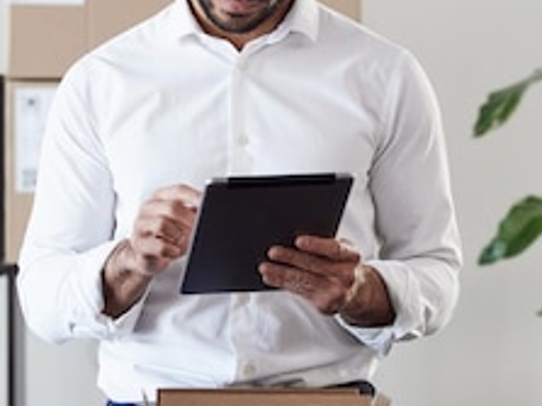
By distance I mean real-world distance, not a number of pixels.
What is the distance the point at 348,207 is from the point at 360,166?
57mm

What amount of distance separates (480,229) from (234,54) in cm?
186

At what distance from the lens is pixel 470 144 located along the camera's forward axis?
158 inches

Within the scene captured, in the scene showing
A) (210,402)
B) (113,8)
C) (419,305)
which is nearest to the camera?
(210,402)

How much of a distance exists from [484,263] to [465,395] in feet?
1.80

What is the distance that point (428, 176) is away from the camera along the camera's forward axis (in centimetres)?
225

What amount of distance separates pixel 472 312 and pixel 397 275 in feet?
6.44

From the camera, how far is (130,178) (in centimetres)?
221

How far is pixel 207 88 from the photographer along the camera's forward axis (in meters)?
2.25

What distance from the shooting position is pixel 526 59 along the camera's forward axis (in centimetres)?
403

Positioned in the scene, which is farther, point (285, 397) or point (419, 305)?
point (419, 305)

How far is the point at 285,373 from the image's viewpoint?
7.11ft

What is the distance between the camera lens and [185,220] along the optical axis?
6.39ft

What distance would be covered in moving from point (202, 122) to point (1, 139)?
1.45m

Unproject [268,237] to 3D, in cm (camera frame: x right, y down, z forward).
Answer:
(0, 3, 192)

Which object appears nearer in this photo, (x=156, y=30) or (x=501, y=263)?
(x=156, y=30)

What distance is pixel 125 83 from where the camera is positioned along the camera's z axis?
2.25m

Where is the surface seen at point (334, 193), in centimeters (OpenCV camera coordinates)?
(6, -1, 190)

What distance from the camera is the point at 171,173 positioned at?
2.22m

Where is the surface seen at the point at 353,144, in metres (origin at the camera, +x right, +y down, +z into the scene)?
(0.10, -0.07, 2.23)

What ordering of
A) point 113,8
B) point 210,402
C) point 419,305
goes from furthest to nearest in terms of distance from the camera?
1. point 113,8
2. point 419,305
3. point 210,402

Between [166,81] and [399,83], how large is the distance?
0.28m

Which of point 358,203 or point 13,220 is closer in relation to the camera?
point 358,203
